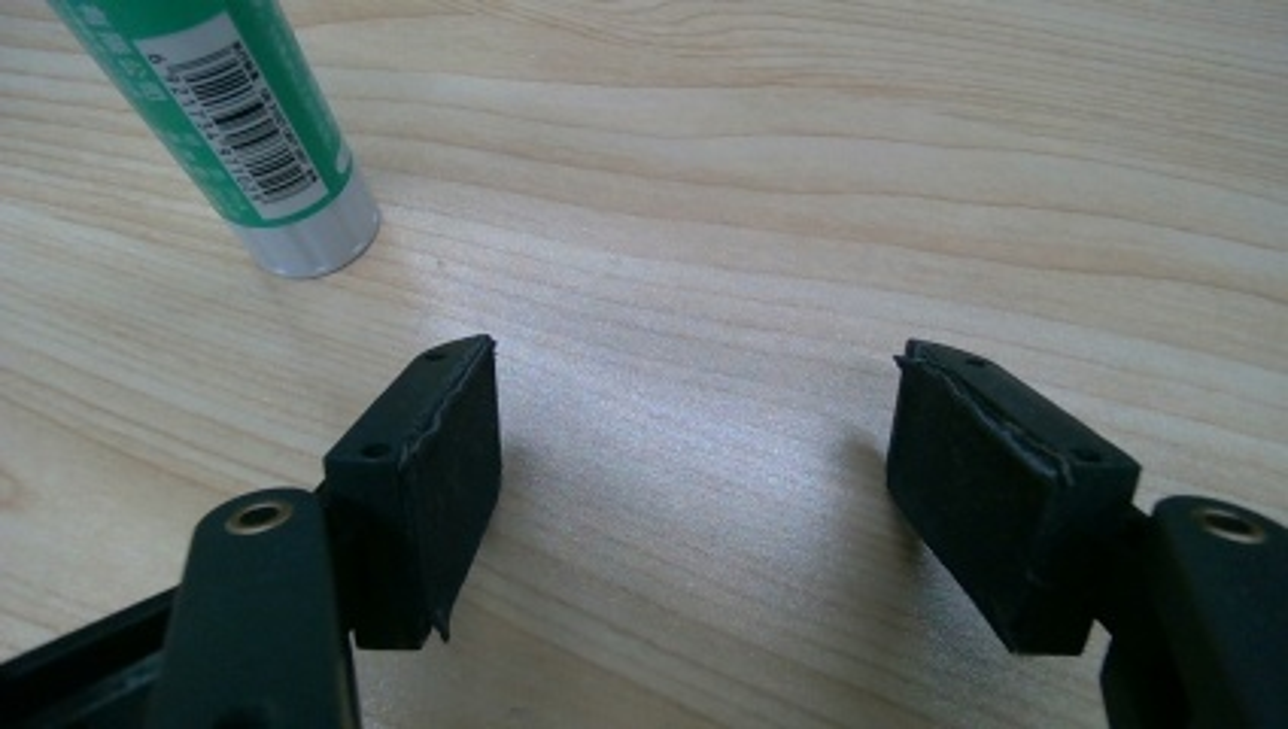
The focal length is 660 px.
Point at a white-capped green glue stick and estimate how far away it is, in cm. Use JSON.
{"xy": [198, 56], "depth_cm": 8.5}
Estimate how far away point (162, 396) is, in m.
0.112
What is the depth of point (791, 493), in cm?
10.5
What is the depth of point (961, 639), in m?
0.094
